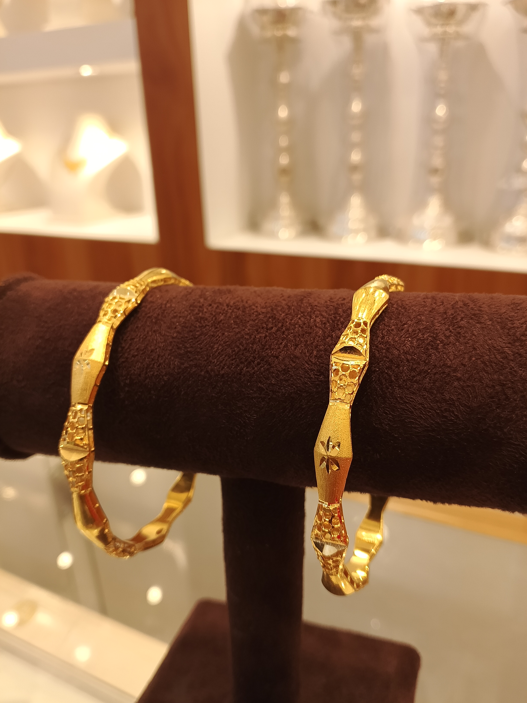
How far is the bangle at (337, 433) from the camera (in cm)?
12.2
